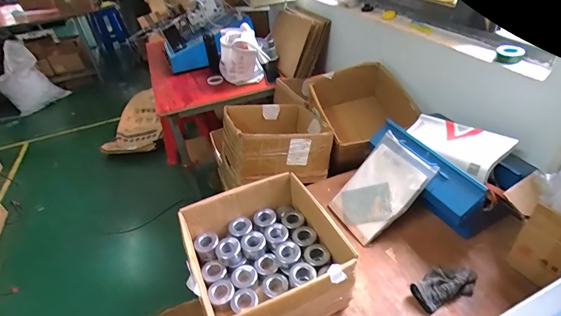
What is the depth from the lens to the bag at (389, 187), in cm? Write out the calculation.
Edges: (412, 152), (349, 230)
True size across the line of sight: about 28.3 cm
Apparent size = sqrt((412 - 349)^2 + (230 - 152)^2) = 100 px
Focal length: about 320 px
Distance from the camera = focal length * true size / apparent size = 320 * 28.3 / 100 = 90.6 cm
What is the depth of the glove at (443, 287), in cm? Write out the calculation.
Edges: (416, 299), (475, 272)
True size across the line of sight: about 15.3 cm
Apparent size = sqrt((475 - 416)^2 + (299 - 272)^2) = 65 px
Distance from the camera = focal length * true size / apparent size = 320 * 15.3 / 65 = 75.3 cm
